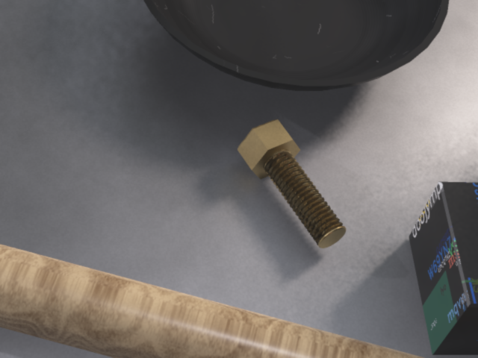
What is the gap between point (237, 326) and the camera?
0.271m

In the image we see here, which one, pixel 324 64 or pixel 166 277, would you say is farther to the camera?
pixel 324 64

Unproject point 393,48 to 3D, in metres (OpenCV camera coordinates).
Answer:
(0.063, -0.053, 0.362)

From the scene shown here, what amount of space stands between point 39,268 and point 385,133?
0.499 ft

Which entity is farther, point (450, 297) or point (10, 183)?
point (10, 183)

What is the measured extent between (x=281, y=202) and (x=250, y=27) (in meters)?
0.085

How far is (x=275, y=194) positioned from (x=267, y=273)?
34 mm

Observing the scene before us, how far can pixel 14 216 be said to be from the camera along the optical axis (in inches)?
12.29

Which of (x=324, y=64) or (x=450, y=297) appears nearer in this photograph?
(x=450, y=297)

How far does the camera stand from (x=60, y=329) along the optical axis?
270mm

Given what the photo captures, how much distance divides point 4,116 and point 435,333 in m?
0.176

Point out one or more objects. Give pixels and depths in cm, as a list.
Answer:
- bolt (290,180): 31.9 cm

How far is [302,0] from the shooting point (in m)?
0.388

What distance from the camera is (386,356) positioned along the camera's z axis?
272 mm

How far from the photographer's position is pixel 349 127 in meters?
0.355

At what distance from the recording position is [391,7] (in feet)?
1.255

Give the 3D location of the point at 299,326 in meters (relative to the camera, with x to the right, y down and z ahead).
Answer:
(0.019, 0.046, 0.278)

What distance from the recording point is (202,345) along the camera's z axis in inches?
10.53
